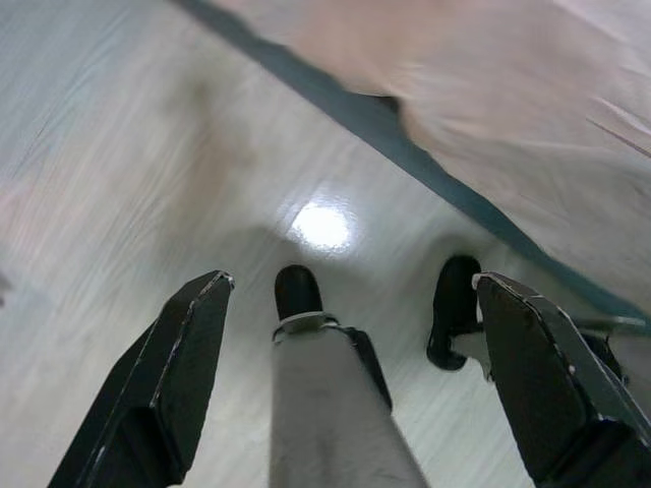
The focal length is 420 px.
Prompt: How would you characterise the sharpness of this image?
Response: The image is somewhat blurry, with soft detail in the background.

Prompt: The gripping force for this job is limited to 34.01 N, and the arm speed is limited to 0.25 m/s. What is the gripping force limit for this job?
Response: The gripping force limit is 34.01 N.

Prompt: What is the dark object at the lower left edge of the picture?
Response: A black gripper jaw

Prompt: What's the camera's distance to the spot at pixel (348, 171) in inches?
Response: 24.6

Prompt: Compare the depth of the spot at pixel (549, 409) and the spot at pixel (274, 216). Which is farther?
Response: spot at pixel (274, 216)

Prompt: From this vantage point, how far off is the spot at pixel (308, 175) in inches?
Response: 24.5

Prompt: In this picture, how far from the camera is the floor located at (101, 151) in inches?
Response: 23.6

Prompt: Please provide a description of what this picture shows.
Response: The picture looks down past two dark gripper jaws at a pale, glossy surface, with grey parts tipped in black near the bottom and a wrinkled, pale pinkish-beige sheet with a teal strip along its edge at the upper right.

